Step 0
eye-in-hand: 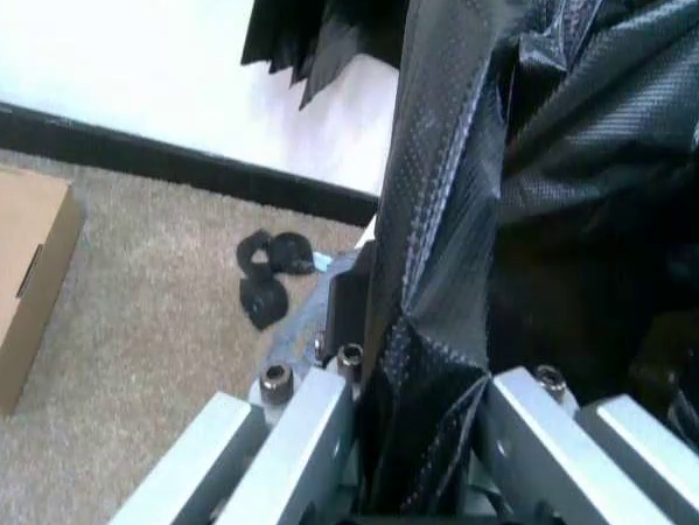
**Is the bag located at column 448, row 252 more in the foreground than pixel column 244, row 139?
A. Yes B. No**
A.

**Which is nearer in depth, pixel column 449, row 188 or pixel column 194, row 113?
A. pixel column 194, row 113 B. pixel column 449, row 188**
B.

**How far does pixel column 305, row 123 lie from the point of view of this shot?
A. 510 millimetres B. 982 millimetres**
A.

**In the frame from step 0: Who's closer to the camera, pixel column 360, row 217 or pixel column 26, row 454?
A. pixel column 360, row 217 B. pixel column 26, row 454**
B.

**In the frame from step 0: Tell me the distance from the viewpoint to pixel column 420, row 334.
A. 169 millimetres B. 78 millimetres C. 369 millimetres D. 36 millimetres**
B.

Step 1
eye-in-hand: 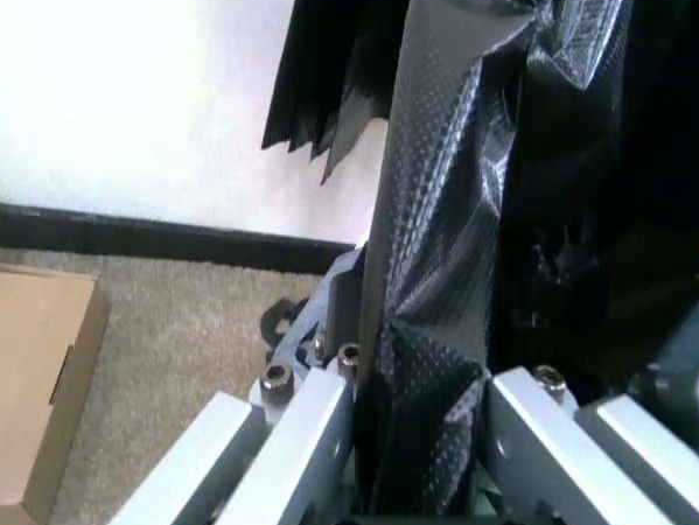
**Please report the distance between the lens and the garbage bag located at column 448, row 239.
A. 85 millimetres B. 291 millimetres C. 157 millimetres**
A.

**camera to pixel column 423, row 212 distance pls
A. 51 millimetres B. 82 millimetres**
B.

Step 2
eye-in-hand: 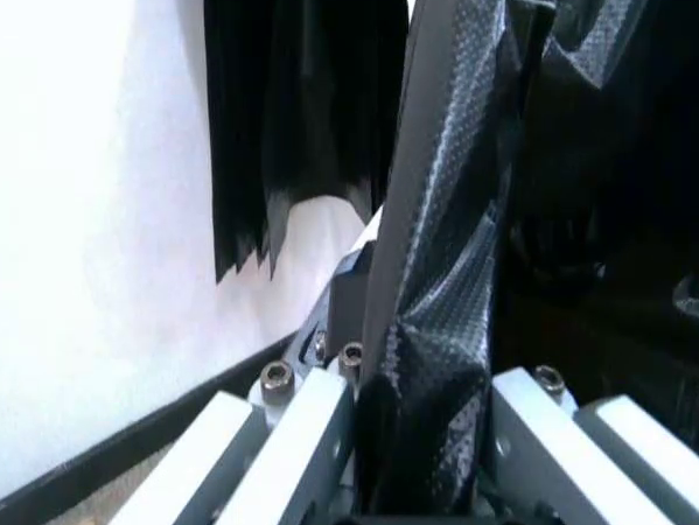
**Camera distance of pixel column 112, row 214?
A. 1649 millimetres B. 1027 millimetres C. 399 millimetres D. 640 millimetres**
C.

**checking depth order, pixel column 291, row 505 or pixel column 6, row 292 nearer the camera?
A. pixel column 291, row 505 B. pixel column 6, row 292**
A.

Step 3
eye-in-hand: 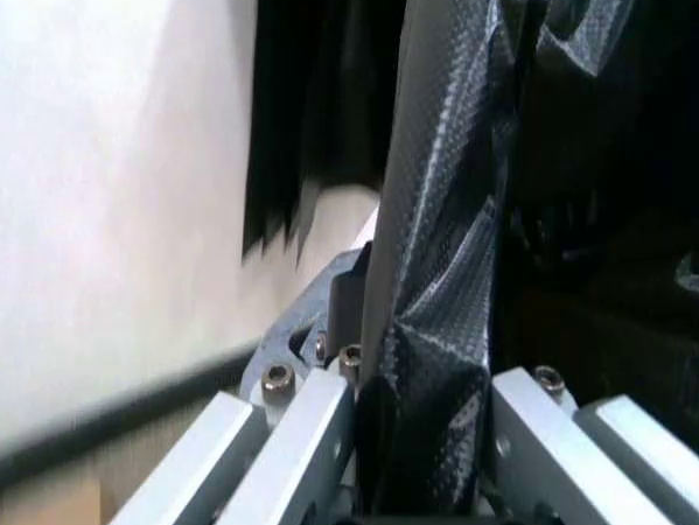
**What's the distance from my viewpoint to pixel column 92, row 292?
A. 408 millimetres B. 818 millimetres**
A.

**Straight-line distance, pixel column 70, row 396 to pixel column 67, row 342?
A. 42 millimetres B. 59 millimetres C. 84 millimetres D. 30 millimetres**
B.

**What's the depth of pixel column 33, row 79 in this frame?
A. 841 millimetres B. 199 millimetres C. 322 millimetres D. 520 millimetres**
C.

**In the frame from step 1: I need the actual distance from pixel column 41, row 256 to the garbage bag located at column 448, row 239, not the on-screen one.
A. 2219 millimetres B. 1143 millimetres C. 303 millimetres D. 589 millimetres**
D.

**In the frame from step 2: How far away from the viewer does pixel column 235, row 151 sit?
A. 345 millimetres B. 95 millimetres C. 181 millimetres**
A.

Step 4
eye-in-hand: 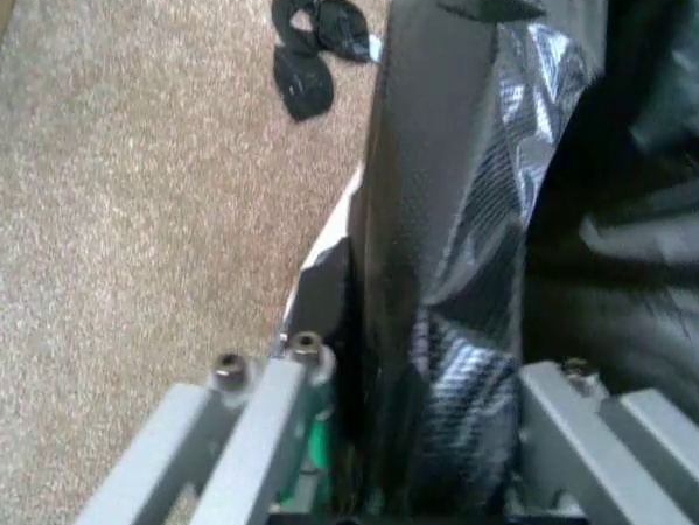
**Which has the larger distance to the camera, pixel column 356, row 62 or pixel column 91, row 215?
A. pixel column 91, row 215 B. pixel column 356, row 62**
B.

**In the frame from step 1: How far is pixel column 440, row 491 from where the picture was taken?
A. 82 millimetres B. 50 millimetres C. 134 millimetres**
A.

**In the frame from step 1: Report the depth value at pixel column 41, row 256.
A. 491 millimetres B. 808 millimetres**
A.

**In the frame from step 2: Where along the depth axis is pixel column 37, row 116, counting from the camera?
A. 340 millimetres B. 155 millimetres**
A.

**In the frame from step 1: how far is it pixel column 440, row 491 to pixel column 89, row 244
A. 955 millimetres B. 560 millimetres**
B.

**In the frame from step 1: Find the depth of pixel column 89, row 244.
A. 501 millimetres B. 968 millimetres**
A.

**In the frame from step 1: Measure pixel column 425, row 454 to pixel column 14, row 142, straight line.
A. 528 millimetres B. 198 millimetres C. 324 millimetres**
A.

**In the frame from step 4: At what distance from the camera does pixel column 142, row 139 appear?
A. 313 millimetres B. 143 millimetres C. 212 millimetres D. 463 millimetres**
A.

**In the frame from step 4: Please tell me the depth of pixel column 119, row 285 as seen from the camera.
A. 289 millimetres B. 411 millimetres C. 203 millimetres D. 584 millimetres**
A.

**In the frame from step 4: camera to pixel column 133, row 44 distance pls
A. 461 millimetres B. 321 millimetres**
B.

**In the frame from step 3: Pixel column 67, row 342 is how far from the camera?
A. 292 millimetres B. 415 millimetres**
B.

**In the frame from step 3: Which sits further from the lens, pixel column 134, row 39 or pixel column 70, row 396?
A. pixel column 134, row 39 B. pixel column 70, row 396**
B.

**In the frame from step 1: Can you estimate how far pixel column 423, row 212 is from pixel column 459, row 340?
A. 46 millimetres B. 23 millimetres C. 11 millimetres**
B.

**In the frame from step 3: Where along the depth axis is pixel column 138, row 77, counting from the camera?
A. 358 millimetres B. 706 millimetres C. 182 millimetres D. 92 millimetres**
A.

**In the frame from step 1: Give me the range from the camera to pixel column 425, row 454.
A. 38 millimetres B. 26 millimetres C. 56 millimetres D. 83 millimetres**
D.

